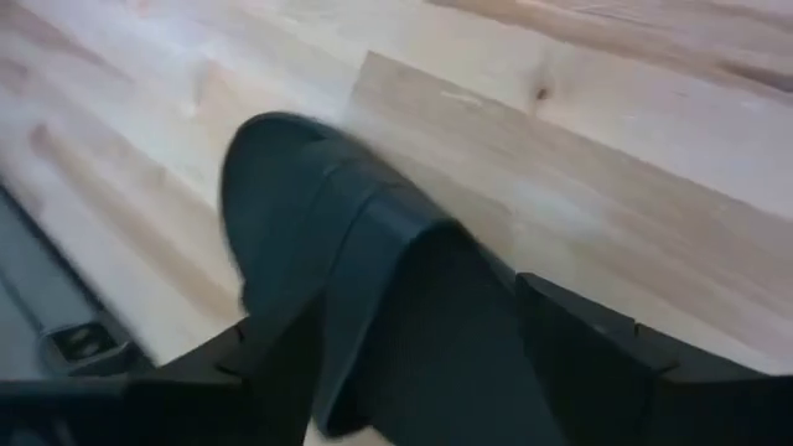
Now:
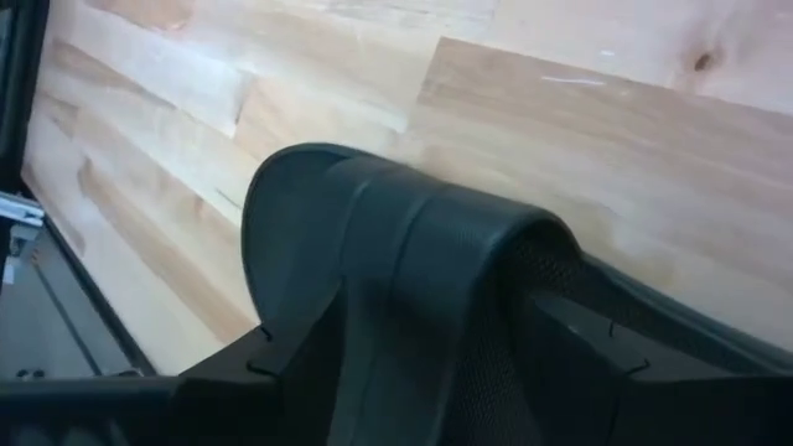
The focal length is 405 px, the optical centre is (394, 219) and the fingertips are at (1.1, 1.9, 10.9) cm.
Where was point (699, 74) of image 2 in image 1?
[539, 103]
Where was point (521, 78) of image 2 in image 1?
[425, 90]
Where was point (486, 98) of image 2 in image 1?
[399, 103]
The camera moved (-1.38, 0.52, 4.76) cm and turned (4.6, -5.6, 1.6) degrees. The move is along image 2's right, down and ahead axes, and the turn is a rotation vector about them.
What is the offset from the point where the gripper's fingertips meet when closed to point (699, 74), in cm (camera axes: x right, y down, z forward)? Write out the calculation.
Same point in image 1: (539, 103)
Lens distortion: small
Corrected for the turn = (539, 103) rotated by (-4.6, 5.6, -1.6) degrees = (579, 129)
Parallax in x = 579 - 699 = -120 px
Pixels from centre = 579 - 394 = 185 px
Depth = (focal length * move right - pixels from centre * move ahead) / parallax = (405 * (-1.38) - 185 * 4.76) / (-120) = (-558.9 - 880.6) / (-120) = -1439.5 / (-120) = 12.0 cm
Right of the camera: about 9.2 cm
Down from the camera: about -4.4 cm
From the fingertips = (right, down, depth) - fingertips = (9.2, -4.4, 12.0) - (1.1, 1.9, 10.9) = (8.1, -6.3, 1.1) cm
Would closing now pinch that exact spot? no
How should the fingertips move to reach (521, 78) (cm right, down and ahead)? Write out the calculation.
Same point in image 1: (425, 90)
Lens distortion: small
Corrected for the turn = (425, 90) rotated by (-4.6, 5.6, -1.6) degrees = (461, 122)
Parallax in x = 461 - 521 = -60 px
Pixels from centre = 461 - 394 = 67 px
Depth = (focal length * move right - pixels from centre * move ahead) / parallax = (405 * (-1.38) - 67 * 4.76) / (-60) = (-558.9 - 318.92) / (-60) = -877.82 / (-60) = 14.6 cm
Right of the camera = (x - centre x) * depth / focal length = (521 - 394) * 14.6 / 405 = 4.6 cm
Down from the camera = (y - centre y) * depth / focal length = (78 - 219) * 14.6 / 405 = -5.1 cm
From the fingertips = (right, down, depth) - fingertips = (4.6, -5.1, 14.6) - (1.1, 1.9, 10.9) = (3.5, -7.0, 3.7) cm
Would closing now pinch that exact spot? no
